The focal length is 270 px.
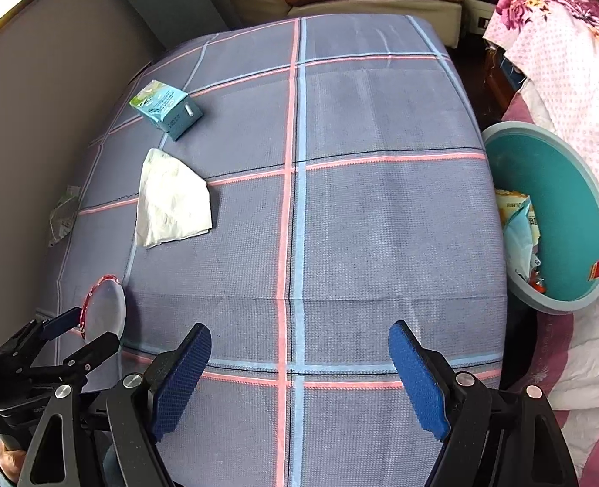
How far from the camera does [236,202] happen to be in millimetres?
215

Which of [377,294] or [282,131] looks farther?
[282,131]

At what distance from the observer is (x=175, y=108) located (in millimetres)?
242

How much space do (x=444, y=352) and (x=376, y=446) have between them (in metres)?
0.07

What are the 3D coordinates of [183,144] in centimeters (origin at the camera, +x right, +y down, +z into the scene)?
(-12.9, -11.1, 26.4)

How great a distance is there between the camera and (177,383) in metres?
0.08

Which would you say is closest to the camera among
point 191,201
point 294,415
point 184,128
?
point 294,415

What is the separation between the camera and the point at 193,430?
0.519 feet

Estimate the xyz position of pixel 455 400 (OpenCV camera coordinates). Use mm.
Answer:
(49, 49, 63)

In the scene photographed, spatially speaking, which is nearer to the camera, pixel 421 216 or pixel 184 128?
pixel 421 216

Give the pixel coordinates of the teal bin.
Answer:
[574, 210]

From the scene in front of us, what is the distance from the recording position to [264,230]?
19.8cm

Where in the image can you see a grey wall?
(21, 127)

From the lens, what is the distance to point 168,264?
0.21m

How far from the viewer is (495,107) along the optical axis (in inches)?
23.88

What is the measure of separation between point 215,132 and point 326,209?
15.6 centimetres

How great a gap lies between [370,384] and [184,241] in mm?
183

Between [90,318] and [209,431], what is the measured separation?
0.15 m

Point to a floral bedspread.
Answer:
(587, 84)

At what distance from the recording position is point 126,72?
0.52 meters
